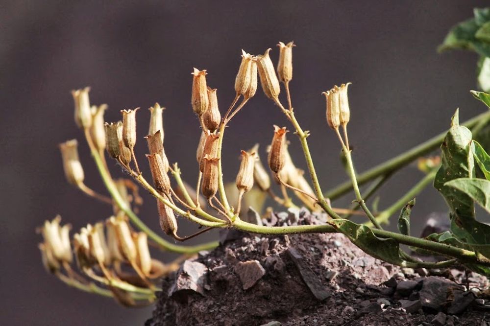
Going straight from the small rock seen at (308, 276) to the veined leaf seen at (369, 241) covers 35 mm.
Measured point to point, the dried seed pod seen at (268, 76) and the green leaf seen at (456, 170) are 61 mm apart.
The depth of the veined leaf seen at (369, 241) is 278 mm.
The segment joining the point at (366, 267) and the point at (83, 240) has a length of 114 mm.
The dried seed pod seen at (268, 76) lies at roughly 294 mm from the camera.
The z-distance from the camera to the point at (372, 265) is 320 mm.
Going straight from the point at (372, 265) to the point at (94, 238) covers 110 mm.
